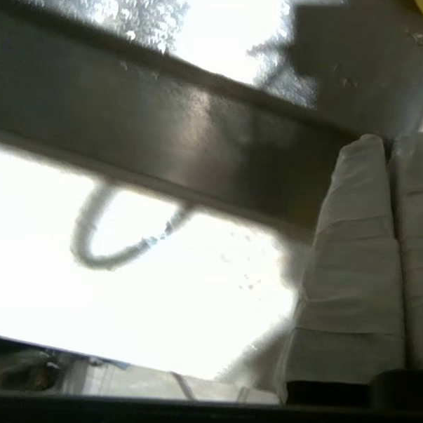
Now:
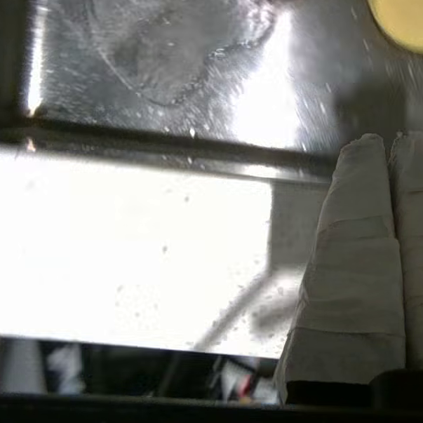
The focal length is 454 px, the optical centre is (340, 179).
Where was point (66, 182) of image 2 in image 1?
[1, 166]
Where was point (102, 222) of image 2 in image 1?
[45, 219]
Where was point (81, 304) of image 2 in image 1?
[10, 297]
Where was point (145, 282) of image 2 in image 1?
[90, 288]
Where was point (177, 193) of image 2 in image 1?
[141, 205]
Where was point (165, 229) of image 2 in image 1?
[122, 240]
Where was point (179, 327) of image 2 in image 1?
[123, 335]
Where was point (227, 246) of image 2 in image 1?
[190, 269]
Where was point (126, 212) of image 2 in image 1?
[76, 214]
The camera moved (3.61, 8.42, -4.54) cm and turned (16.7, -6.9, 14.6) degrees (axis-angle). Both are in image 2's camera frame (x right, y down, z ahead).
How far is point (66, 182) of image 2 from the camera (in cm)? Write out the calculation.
Same point in image 1: (1, 166)
Lens distortion: small
Without the rotation = (1, 166) rotated by (-16.7, 6.9, -14.6) degrees = (86, 375)
Disparity in y = 375 - 182 = 193 px
Pixels from centre = 375 - 179 = 196 px
Depth = (focal length * move down - pixels from centre * move ahead) / disparity = (454 * 8.42 - 196 * (-4.54)) / 193 = (3822.68 - (-889.84)) / 193 = 4712.52 / 193 = 24.4 cm
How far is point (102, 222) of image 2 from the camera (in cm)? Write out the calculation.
Same point in image 1: (45, 219)
Lens distortion: small
Without the rotation = (45, 219) rotated by (-16.7, 6.9, -14.6) degrees = (131, 422)
Disparity in y = 422 - 222 = 200 px
Pixels from centre = 422 - 179 = 243 px
Depth = (focal length * move down - pixels from centre * move ahead) / disparity = (454 * 8.42 - 243 * (-4.54)) / 200 = (3822.68 - (-1103.22)) / 200 = 4925.9 / 200 = 24.6 cm
